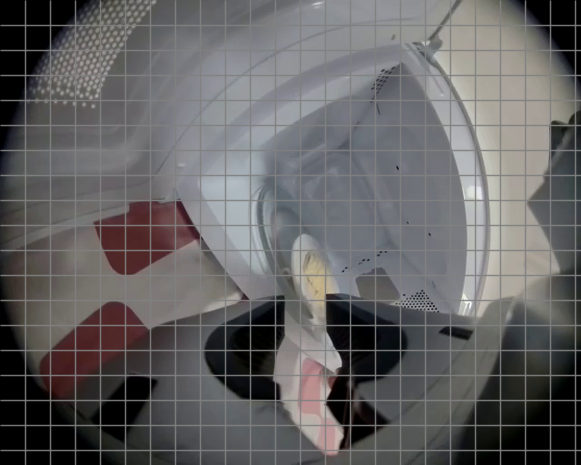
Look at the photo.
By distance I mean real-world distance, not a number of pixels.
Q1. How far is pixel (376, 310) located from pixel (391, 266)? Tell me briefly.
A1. Close to 25.7 cm.

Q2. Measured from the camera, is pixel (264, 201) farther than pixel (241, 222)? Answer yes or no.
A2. Yes.

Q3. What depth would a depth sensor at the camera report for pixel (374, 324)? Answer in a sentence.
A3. I'd say 5.1 cm.

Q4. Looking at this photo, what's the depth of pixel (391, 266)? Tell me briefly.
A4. Looks like 25.9 cm.

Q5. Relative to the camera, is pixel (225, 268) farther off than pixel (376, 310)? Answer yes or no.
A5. Yes.

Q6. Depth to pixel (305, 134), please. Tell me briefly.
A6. Estimated at 17.8 cm.

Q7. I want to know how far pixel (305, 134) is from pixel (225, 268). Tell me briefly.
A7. Close to 20.0 cm.

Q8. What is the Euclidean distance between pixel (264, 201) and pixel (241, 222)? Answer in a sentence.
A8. I get 5.2 cm.

